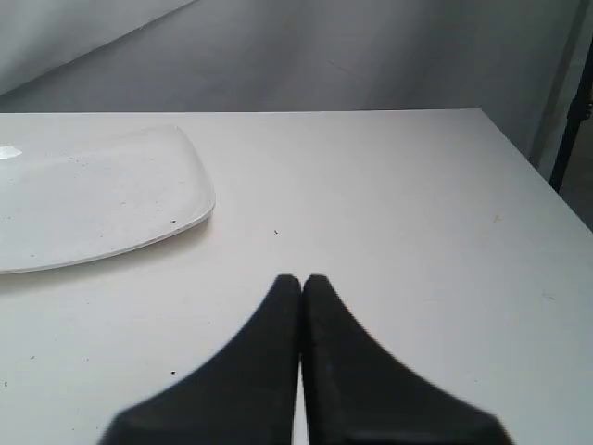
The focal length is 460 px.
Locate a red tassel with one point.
This photo doesn't show any red tassel.
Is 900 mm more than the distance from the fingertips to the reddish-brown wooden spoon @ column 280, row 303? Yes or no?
This image doesn't seem to have a reddish-brown wooden spoon in it.
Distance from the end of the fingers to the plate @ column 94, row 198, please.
That's about 410 mm.
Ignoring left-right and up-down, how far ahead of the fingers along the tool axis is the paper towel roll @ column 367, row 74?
I can't find the paper towel roll in this picture.
